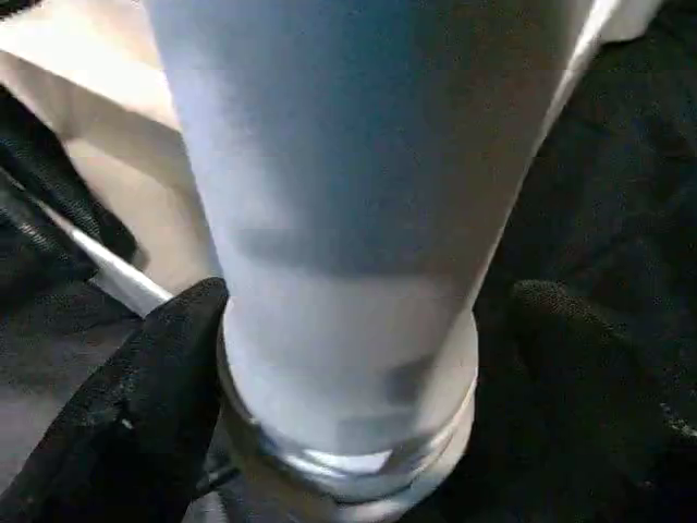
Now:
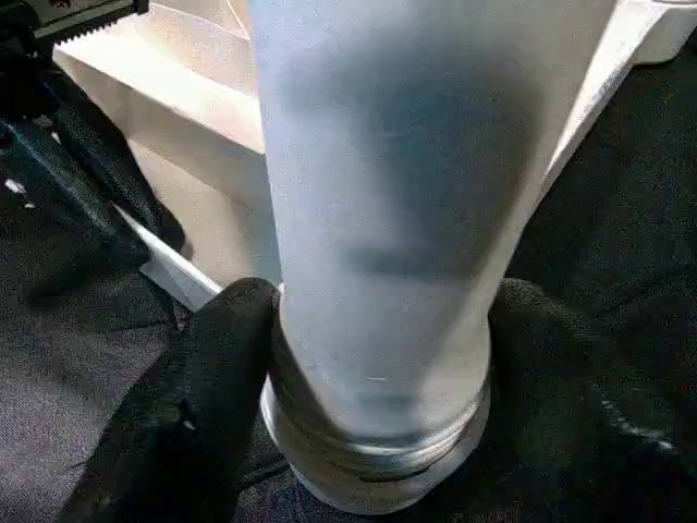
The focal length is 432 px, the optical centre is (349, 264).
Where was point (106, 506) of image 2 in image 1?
on the gripper
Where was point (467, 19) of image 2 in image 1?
out of view
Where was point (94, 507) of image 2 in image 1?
on the gripper
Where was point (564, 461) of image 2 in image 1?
on the gripper
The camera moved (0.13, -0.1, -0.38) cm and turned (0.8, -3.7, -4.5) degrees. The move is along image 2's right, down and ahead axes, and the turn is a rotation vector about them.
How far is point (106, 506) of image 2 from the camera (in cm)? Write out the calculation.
In image 1: it moves with the camera, so can't triangulate
Estimated depth ~ 5.3 cm
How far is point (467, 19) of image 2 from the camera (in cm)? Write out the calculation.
In image 1: out of view, so can't triangulate
Estimated depth ~ 4.2 cm
